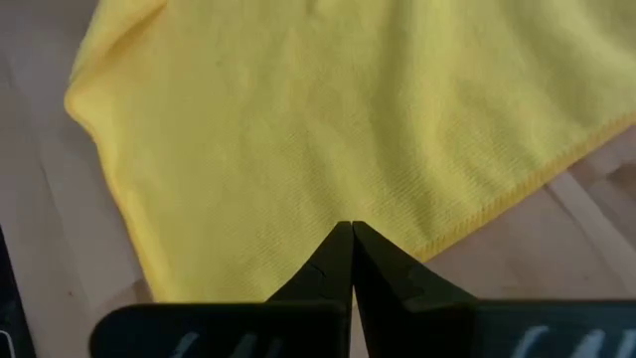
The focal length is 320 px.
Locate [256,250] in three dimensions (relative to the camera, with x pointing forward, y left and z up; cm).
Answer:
(17.1, 3.5, -3.7)

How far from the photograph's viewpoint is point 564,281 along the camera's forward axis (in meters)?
0.133

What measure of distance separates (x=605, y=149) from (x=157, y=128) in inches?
9.21

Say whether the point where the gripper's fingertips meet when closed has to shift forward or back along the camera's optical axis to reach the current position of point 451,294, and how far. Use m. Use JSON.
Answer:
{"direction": "back", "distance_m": 0.050}

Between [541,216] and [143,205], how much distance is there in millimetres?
212

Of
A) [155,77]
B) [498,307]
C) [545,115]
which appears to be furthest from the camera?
[155,77]

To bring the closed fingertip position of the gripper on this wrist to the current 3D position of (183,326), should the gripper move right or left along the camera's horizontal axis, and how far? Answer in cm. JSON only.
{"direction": "left", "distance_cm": 2.6}

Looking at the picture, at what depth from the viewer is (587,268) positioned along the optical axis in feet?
0.433

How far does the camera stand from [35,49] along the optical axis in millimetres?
242

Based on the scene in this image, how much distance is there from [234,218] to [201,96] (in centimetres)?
7.8

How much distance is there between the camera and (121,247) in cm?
19.6

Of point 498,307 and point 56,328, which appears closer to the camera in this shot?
point 498,307

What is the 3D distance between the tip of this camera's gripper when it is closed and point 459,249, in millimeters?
65

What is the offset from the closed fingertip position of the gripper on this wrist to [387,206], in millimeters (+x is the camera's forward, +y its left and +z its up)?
(48, -21, 6)

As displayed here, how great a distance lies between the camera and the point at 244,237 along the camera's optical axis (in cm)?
17.4

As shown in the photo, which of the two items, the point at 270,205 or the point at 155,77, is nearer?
the point at 270,205

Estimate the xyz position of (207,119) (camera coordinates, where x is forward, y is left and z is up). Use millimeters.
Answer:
(191, 68, 36)

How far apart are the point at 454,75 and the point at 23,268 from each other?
0.965 ft

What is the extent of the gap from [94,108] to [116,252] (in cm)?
9.5

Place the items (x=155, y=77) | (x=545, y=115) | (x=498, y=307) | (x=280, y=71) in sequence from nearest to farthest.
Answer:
(x=498, y=307) < (x=545, y=115) < (x=280, y=71) < (x=155, y=77)

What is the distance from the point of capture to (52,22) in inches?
9.50

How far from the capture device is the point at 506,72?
0.151m

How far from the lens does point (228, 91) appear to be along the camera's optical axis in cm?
19.0

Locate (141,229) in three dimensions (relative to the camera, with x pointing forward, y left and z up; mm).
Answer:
(193, 109, -29)

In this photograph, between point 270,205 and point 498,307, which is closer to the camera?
point 498,307

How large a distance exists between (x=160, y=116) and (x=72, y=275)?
0.381 feet

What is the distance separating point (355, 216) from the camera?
160 mm
